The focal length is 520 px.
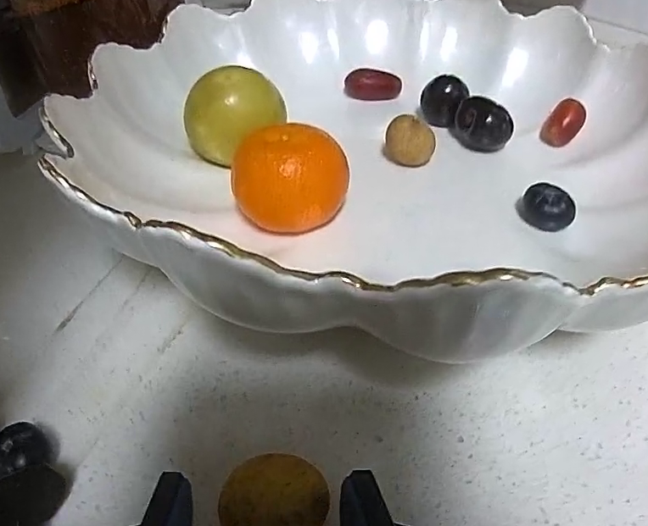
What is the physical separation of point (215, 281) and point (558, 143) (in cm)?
20.9

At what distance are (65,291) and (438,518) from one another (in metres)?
0.17

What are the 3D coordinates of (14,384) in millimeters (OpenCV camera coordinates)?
(-114, 42, 166)

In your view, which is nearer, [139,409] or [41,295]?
[139,409]

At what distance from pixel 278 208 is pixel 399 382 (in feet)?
0.25

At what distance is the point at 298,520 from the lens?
0.11 metres

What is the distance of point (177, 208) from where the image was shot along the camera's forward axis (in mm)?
205

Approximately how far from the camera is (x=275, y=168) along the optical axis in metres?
0.19

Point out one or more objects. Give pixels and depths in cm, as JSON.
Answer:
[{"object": "round yellow-brown fruit", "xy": [273, 506], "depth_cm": 11.0}, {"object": "green fruit", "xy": [234, 112], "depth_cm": 22.3}, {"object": "white scalloped bowl", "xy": [427, 320], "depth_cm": 10.7}]

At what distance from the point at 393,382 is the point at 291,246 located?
0.07m

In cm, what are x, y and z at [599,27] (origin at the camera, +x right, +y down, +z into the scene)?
(17.8, -15.7, 28.0)

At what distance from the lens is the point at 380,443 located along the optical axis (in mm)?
144

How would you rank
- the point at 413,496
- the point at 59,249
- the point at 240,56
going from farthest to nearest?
1. the point at 240,56
2. the point at 59,249
3. the point at 413,496

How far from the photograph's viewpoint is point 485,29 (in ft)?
0.94

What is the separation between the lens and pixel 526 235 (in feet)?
0.66

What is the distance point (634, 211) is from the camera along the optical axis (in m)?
0.19

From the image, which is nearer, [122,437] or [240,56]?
[122,437]

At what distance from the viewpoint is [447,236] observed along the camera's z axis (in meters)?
0.20
